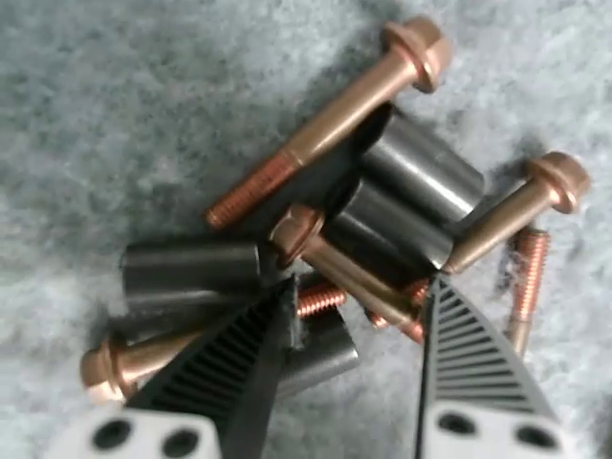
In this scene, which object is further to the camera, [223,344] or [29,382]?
[29,382]

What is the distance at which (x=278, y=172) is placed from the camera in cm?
12.7

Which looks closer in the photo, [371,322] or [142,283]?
[142,283]

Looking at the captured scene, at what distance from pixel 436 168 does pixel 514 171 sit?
0.041 meters

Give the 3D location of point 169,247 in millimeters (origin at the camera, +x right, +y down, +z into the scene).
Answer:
(-39, 5, 124)

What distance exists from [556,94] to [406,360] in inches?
4.26

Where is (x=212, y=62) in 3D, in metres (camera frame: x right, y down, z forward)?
(-0.027, -0.048, 0.124)

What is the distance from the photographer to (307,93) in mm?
132

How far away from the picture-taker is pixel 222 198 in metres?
0.129

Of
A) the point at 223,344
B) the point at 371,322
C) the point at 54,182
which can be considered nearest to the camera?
the point at 223,344

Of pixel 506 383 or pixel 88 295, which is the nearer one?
pixel 506 383

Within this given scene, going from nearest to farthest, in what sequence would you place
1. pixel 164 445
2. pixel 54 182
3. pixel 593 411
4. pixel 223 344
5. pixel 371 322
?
pixel 164 445, pixel 223 344, pixel 54 182, pixel 371 322, pixel 593 411

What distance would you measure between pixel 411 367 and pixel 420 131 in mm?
88

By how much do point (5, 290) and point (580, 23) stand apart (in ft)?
0.662

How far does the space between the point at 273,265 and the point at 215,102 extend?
53mm

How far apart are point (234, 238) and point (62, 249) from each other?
0.050 meters

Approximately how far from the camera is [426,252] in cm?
13.5

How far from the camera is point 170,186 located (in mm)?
130

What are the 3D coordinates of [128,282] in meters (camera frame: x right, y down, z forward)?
(-0.050, 0.015, 0.121)

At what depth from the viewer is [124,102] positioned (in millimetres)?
122

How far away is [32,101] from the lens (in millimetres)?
117

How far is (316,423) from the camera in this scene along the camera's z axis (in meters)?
0.161

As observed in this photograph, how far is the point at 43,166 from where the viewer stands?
121 millimetres
